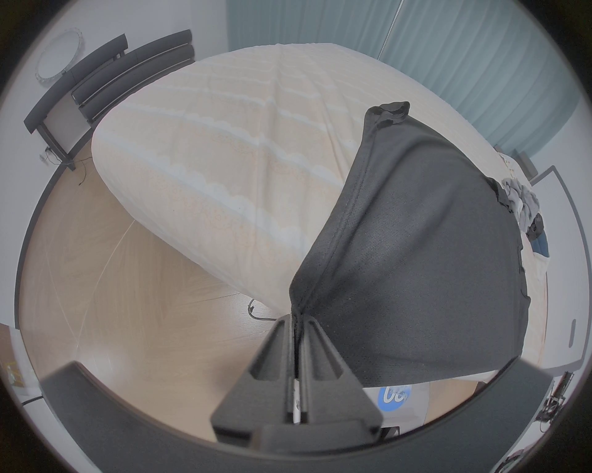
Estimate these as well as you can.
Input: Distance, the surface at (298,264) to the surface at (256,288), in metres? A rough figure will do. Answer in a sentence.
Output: The actual distance between the surface at (298,264) and the surface at (256,288) is close to 0.04 metres.
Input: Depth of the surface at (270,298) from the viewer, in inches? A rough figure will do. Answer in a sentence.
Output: The estimated depth of the surface at (270,298) from the camera is 5 inches.
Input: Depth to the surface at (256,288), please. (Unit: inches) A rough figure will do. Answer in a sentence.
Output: The range from the camera to the surface at (256,288) is 5 inches.
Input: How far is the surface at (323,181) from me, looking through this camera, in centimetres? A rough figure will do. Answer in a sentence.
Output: From where the picture was taken, the surface at (323,181) is about 15 centimetres away.
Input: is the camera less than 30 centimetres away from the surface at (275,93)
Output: yes
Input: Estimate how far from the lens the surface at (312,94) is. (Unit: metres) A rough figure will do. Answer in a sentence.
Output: The depth of the surface at (312,94) is 0.21 metres.
